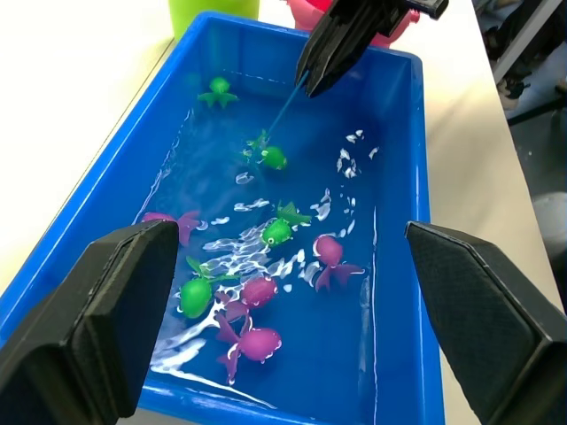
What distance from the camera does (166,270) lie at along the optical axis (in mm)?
88

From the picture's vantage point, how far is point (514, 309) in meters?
0.060

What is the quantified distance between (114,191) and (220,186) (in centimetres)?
7.9

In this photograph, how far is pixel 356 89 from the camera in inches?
12.06

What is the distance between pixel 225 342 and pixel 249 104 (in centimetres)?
20.9

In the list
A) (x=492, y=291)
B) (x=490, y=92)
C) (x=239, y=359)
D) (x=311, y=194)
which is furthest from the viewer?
(x=490, y=92)

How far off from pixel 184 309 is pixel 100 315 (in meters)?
0.158

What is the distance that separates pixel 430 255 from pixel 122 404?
76 mm

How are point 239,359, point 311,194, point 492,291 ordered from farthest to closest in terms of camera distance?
point 311,194 → point 239,359 → point 492,291

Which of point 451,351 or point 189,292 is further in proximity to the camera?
point 189,292

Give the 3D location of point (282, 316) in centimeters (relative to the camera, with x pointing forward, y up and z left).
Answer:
(21.7, -6.4, -0.1)

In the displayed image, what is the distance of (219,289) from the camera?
220 mm

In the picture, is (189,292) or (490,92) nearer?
(189,292)

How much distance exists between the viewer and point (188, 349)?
19.8cm

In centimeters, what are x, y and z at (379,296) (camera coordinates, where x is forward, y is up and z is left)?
(22.0, -5.2, -6.2)

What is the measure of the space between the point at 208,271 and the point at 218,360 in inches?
2.20

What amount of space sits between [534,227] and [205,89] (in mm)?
321

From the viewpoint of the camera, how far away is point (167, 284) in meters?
0.090

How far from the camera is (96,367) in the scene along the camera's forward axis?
2.41 inches

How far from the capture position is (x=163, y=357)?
195mm

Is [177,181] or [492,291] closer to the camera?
[492,291]

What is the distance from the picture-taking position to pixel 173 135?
27.7cm

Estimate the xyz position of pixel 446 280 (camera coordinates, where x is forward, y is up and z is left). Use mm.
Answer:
(78, -15, -38)
